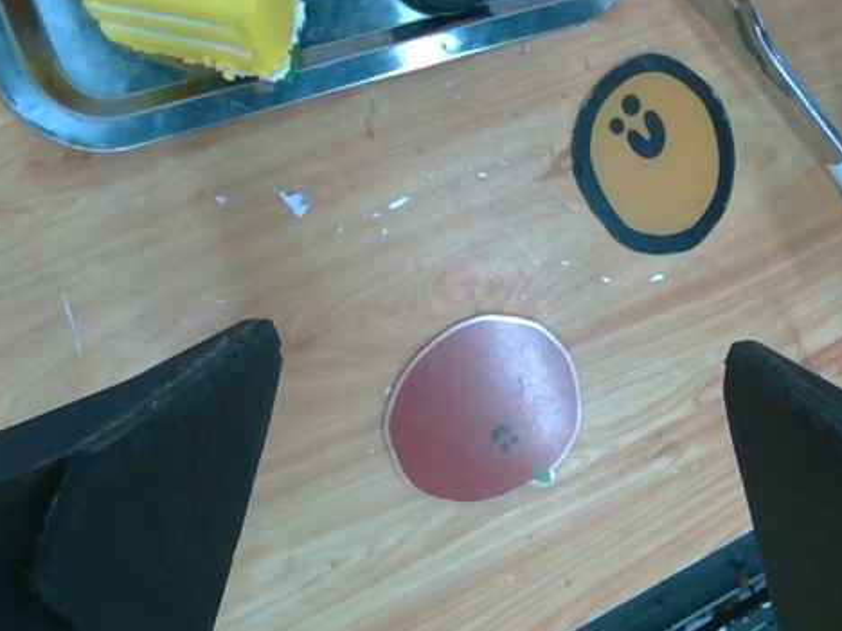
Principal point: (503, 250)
With x forward, y right, z down as the camera axes, give the position of the yellow cake slice relative to the gripper's fingertips in meters. -> (0.107, -0.100, -0.100)
